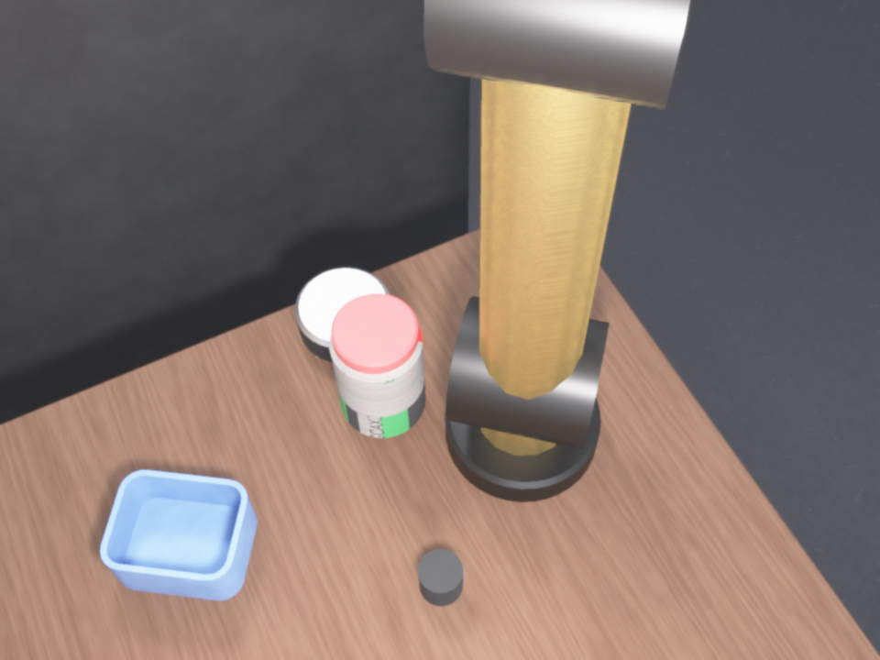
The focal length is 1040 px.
Operator: distance camera the surface at (836, 16)
a. 300.7 cm
b. 205.1 cm
Robot: b
Operator: Which of these is closer to the viewer: the tray located at (180, 534) or the surface at (178, 181)?
a. the tray located at (180, 534)
b. the surface at (178, 181)
Robot: a
Operator: Depth of the jar located at (379, 365) from the viewer?
a. 134.8 cm
b. 231.2 cm
c. 78.6 cm
Robot: c
Operator: Say whether the cylinder located at (440, 577) is located less than 100 cm from the camera that shot this.
a. Yes
b. No
Robot: a
